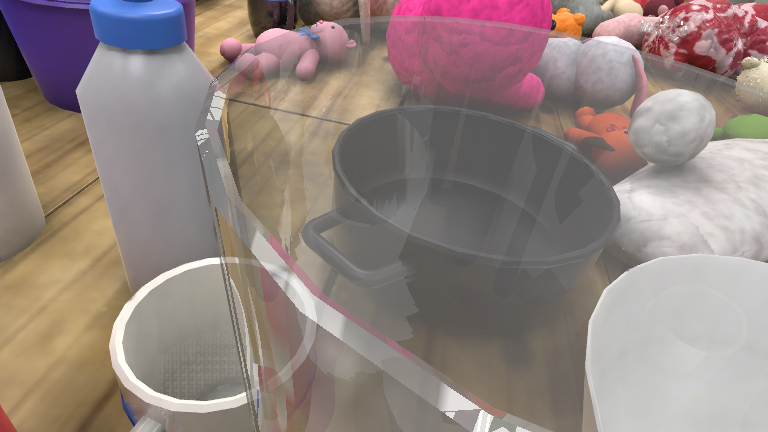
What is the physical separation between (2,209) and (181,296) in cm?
16.8

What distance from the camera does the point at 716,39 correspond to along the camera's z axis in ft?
2.494

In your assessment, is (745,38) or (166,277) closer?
(166,277)

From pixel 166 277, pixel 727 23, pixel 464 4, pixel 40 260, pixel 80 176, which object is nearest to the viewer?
pixel 166 277

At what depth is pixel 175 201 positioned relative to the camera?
0.235 metres

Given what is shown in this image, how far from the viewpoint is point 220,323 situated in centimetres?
22.4

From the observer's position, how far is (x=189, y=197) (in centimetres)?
23.8

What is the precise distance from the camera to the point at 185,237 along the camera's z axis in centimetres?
25.1

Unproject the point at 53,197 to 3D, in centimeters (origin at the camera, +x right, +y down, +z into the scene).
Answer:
(-24.9, -1.4, 34.7)

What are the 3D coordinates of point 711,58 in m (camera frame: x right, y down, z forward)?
(0.551, -0.265, 0.775)

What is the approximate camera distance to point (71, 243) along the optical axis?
312mm

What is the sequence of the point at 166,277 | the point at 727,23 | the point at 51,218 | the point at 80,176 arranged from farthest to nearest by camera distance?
the point at 727,23
the point at 80,176
the point at 51,218
the point at 166,277

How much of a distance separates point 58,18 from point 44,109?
10.3 cm

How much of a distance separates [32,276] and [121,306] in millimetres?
63

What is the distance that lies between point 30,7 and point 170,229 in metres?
0.294

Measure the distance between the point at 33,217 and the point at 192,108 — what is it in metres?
0.176

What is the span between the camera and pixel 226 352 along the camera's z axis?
0.775ft

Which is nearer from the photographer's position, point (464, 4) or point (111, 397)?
point (111, 397)

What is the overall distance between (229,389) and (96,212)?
0.625ft

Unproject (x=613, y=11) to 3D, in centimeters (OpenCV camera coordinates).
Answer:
(51.6, -46.0, 103.7)

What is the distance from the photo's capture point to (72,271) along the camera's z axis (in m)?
0.293

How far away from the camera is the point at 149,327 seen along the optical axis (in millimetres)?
190
